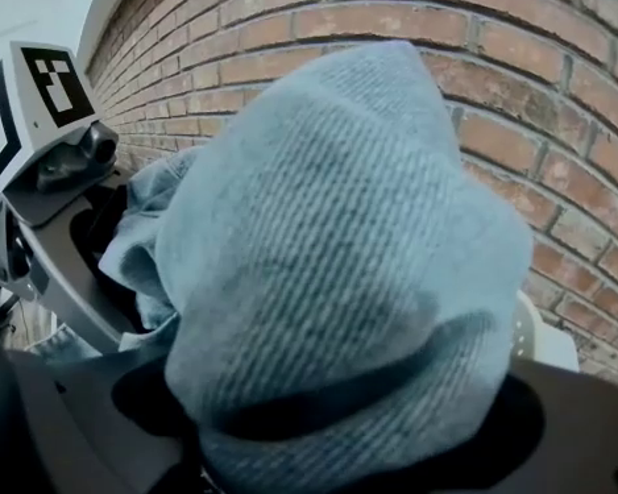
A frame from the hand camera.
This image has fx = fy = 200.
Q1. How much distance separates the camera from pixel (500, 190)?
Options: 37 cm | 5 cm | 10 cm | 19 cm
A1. 19 cm

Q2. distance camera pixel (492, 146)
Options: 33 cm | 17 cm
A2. 17 cm

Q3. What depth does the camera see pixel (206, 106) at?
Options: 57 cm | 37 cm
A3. 37 cm

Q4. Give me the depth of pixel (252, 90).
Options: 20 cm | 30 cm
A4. 30 cm

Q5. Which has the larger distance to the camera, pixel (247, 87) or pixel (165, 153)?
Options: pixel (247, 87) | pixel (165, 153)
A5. pixel (165, 153)

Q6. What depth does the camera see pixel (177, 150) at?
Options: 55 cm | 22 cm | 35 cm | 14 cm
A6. 55 cm

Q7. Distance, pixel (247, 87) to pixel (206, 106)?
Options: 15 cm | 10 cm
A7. 15 cm

